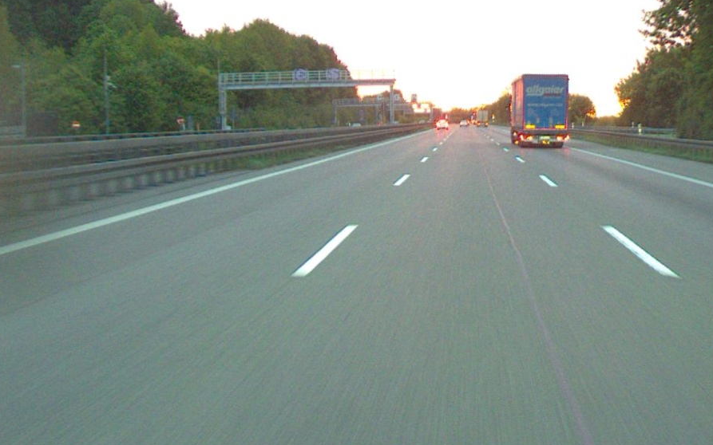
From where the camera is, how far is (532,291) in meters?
12.1

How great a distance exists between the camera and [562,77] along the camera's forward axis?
70.5 m

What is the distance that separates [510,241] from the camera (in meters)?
17.2

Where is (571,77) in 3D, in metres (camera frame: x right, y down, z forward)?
(11.87, -7.66, 70.58)

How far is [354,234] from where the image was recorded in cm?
1821

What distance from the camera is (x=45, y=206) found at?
23.2m

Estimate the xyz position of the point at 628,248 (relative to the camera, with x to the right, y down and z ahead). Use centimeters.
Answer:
(341, 32, 1603)

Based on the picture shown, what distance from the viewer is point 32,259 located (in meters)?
16.0

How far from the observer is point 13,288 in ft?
43.2

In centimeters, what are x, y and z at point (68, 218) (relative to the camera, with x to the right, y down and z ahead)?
(-488, -10, 2281)

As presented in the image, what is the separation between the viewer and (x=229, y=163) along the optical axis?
43.5 metres

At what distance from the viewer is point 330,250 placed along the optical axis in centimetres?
1625
